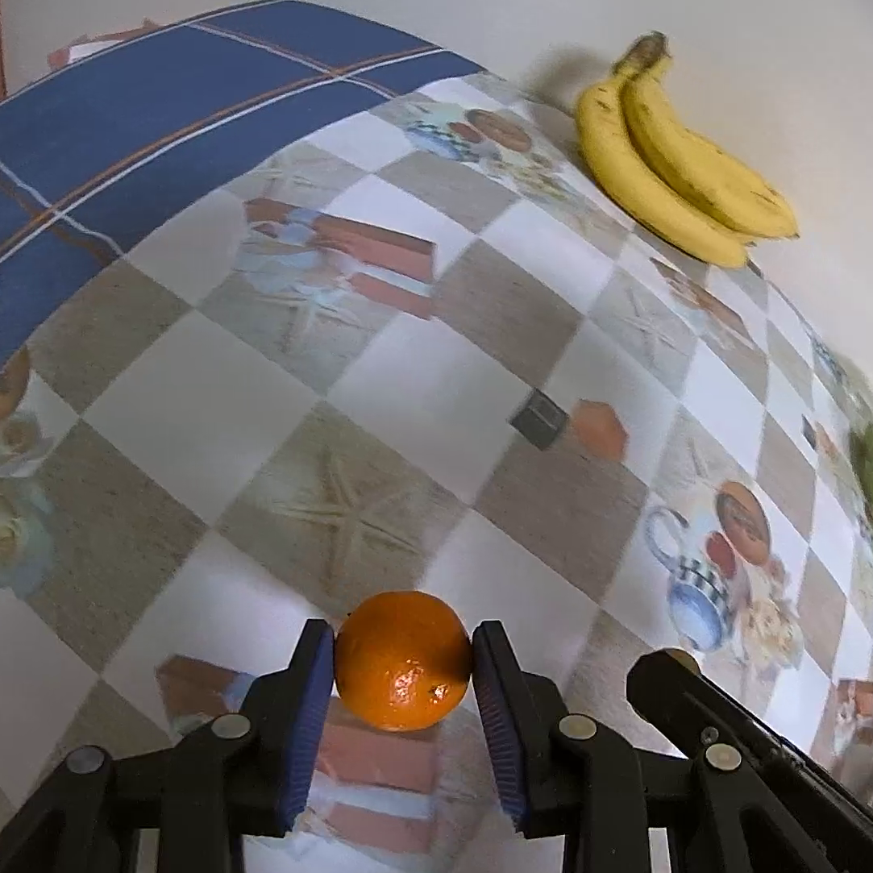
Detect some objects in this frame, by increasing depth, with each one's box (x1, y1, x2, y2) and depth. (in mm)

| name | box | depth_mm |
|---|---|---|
| yellow banana | [622, 48, 797, 238] | 235 |
| yellow banana | [576, 35, 747, 268] | 250 |

